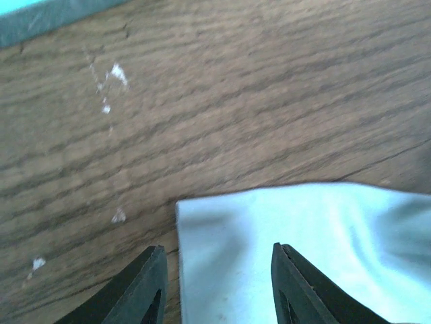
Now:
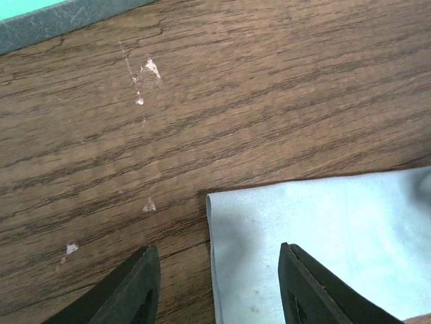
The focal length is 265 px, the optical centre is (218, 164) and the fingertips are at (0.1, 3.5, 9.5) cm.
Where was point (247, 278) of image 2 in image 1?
[216, 286]
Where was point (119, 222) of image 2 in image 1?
[88, 234]
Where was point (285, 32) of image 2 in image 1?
[256, 31]
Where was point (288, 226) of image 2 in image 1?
[260, 232]
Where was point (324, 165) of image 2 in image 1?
[298, 167]
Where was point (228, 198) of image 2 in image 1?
[198, 206]
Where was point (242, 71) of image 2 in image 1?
[212, 74]
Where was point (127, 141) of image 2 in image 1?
[94, 150]
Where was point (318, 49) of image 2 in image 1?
[291, 48]
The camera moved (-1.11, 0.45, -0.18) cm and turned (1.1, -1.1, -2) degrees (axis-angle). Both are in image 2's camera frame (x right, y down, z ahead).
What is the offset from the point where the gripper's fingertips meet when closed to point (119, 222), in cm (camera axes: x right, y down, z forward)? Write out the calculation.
Same point in image 1: (88, 234)
Lens distortion: small
With the camera's turn undone = (88, 234) rotated by (-1.1, 1.1, 2) degrees = (91, 234)
Shift in x = 91 − 119 = -28 px
Pixels from centre = 91 − 218 = -127 px
Depth = (focal length × move right − pixels from centre × move ahead) ÷ shift = (265 × (-1.11) − (-127) × (-0.18)) ÷ (-28) = (-294.15 − 22.86) ÷ (-28) = -317.01 ÷ (-28) = 11.3 cm
Right of the camera = (x − centre x) × depth ÷ focal length = (119 − 218) × 11.3 ÷ 265 = -4.2 cm
Down from the camera = (y − centre y) × depth ÷ focal length = (222 − 164) × 11.3 ÷ 265 = 2.5 cm
From the fingertips = (right, down, depth) − fingertips = (-4.2, 2.5, 11.3) − (0.1, 3.5, 9.5) = (-4.3, -1.0, 1.8) cm
Would the fingertips close on that exact spot? no
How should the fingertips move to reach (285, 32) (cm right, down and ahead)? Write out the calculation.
Same point in image 1: (256, 31)
Lens distortion: small
With the camera's turn undone = (256, 31) rotated by (-1.1, 1.1, 2) degrees = (265, 38)
Shift in x = 265 − 285 = -20 px
Pixels from centre = 265 − 218 = 47 px
Depth = (focal length × move right − pixels from centre × move ahead) ÷ shift = (265 × (-1.11) − 47 × (-0.18)) ÷ (-20) = (-294.15 − (-8.46)) ÷ (-20) = -285.69 ÷ (-20) = 14.3 cm
Right of the camera = (x − centre x) × depth ÷ focal length = (285 − 218) × 14.3 ÷ 265 = 3.6 cm
Down from the camera = (y − centre y) × depth ÷ focal length = (32 − 164) × 14.3 ÷ 265 = -7.1 cm
From the fingertips = (right, down, depth) − fingertips = (3.6, -7.1, 14.3) − (0.1, 3.5, 9.5) = (3.5, -10.6, 4.8) cm
Would the fingertips close on that exact spot? no
